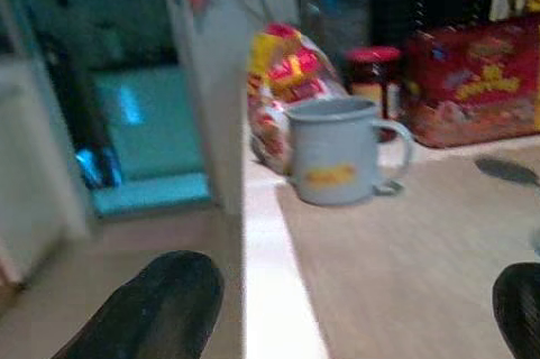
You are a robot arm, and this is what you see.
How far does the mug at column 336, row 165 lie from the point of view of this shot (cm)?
~37.7 centimetres.

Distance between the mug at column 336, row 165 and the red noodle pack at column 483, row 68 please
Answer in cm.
~21.5 centimetres.

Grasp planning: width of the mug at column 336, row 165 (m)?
~0.100 metres.

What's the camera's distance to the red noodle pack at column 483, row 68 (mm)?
~471 millimetres.

